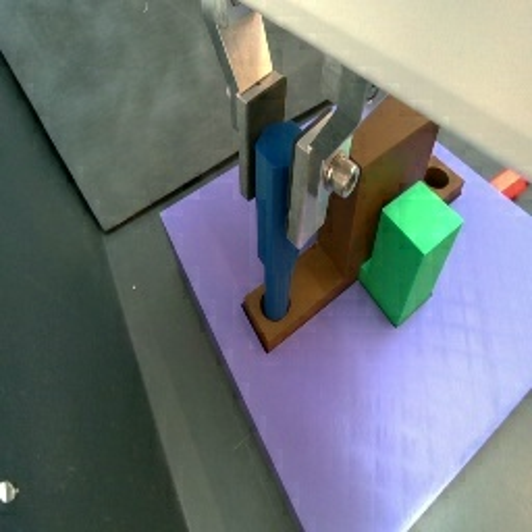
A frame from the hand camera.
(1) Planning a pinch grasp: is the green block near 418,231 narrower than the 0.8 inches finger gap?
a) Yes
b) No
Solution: b)
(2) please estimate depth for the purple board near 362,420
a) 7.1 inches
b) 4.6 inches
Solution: a)
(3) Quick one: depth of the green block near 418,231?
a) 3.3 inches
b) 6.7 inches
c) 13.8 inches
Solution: b)
